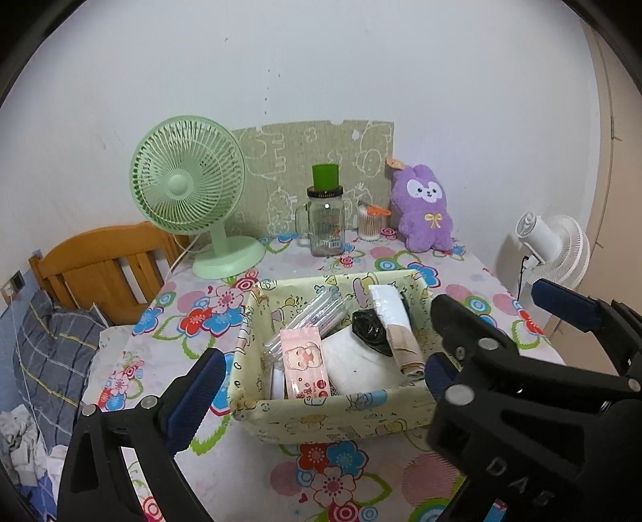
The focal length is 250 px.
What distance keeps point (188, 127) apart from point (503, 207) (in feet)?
2.836

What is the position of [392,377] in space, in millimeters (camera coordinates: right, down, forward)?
(62, 87, 206)

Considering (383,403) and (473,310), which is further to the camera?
(473,310)

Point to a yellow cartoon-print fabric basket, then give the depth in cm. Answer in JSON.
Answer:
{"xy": [321, 418], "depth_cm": 16.4}

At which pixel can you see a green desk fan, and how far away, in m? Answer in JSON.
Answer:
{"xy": [189, 189], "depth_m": 0.327}

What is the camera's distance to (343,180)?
22.37 inches

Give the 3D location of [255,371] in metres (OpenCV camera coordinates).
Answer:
(-0.061, 0.081, 0.206)

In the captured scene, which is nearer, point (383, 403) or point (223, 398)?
point (383, 403)

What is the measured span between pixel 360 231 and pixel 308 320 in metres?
0.374

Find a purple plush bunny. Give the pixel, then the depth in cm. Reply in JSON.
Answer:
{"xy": [425, 209], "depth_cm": 49.2}

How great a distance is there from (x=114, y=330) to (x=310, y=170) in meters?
0.665

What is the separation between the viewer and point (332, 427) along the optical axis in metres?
0.179

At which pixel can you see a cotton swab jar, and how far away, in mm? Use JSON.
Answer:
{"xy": [369, 225], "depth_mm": 549}

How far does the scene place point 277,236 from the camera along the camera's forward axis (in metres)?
0.615

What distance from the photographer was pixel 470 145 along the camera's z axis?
516mm

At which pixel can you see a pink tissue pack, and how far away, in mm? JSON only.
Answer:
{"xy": [305, 368], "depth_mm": 220}

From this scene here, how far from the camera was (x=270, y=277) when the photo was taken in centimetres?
46.4

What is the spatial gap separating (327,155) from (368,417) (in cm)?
54.1

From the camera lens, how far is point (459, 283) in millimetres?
415

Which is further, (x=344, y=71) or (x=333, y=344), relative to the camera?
(x=344, y=71)

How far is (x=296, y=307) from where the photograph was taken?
288 mm

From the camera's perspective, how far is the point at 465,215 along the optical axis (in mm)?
635

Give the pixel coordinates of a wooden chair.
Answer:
(100, 265)
